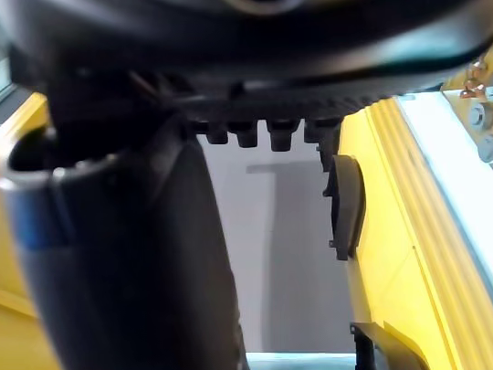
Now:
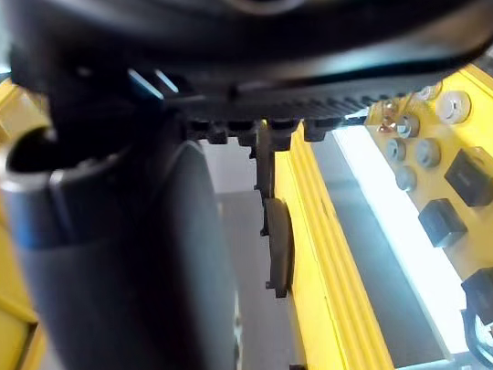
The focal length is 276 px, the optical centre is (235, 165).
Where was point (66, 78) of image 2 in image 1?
on the gripper
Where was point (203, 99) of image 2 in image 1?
on the gripper
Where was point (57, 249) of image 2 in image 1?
on the gripper
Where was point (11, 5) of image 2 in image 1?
on the gripper
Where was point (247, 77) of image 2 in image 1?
on the gripper
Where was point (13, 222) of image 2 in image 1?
on the gripper
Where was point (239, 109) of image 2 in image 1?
on the gripper
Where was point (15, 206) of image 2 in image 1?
on the gripper
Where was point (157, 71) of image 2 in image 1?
on the gripper
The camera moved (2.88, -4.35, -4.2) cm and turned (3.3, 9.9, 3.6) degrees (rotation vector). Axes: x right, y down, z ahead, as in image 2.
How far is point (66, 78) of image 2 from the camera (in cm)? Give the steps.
Match in image 1: it moves with the camera, so can't triangulate
Depth by eye ~ 5.1 cm
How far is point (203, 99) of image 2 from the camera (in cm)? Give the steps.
Match in image 1: it moves with the camera, so can't triangulate
Depth by eye ~ 6.2 cm
